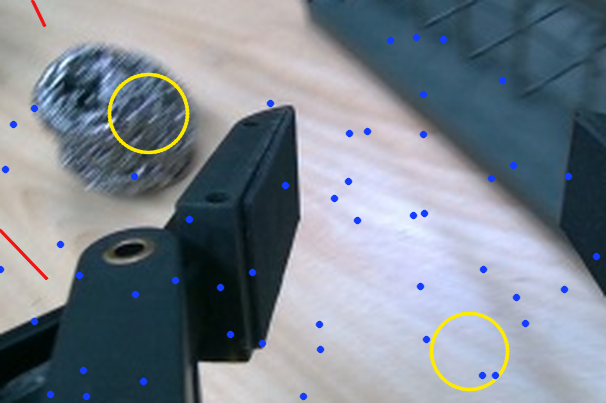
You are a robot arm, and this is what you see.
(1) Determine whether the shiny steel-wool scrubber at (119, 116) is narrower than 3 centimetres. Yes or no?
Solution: No
